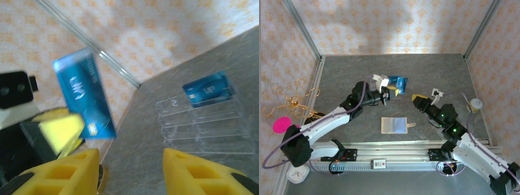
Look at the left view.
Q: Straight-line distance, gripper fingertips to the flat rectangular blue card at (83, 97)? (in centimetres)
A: 8.3
